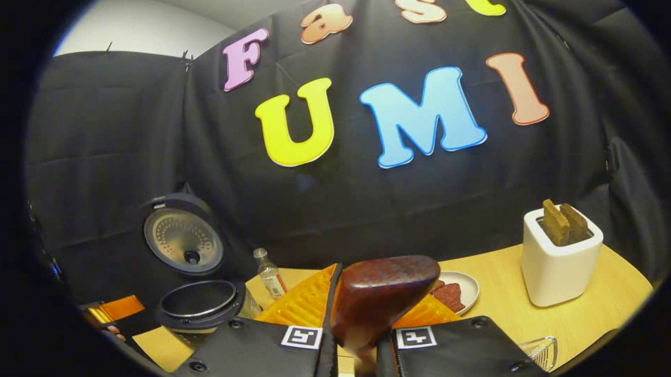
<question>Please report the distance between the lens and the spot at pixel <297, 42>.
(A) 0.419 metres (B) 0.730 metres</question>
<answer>(B)</answer>
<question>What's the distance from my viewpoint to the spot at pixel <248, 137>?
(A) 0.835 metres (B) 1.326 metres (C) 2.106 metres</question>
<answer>(A)</answer>
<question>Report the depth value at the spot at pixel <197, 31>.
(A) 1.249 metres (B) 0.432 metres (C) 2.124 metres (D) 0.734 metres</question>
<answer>(A)</answer>
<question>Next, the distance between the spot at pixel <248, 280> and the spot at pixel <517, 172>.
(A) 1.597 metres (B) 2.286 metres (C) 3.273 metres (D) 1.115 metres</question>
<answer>(D)</answer>
